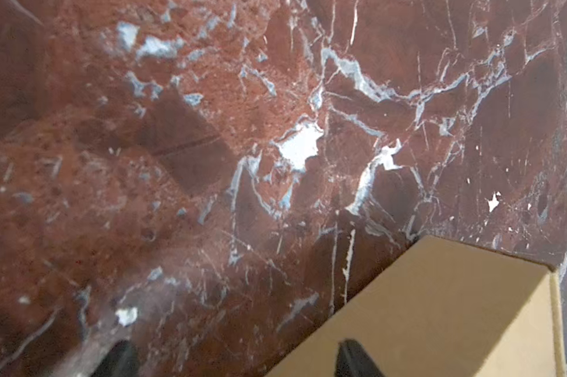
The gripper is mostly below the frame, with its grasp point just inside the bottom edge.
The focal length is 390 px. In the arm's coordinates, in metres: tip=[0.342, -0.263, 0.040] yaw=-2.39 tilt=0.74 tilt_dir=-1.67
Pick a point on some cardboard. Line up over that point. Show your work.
Cardboard: at (493, 337)
Going straight down, the gripper lands at: (178, 319)
Offset right in the picture ≈ 0.085 m
Offset up in the picture ≈ -0.008 m
Picture right, in the arm's axes = (cos(yaw), sin(yaw)) = (cos(-2.39), sin(-2.39)) = (-0.731, -0.683)
Picture up, in the arm's axes = (-sin(yaw), cos(yaw)) = (0.683, -0.731)
Move = offset right × picture right + offset up × picture up = 0.085 × (-0.731, -0.683) + (-0.008) × (0.683, -0.731) = (-0.068, -0.052) m
Target = tip + move = (0.342, -0.263) + (-0.068, -0.052) = (0.274, -0.315) m
Length of the move = √((-0.068)² + (-0.052)²) = 0.086 m
Lined up to begin with (within 0.02 m)? 0.086 ≥ 0.02, so no
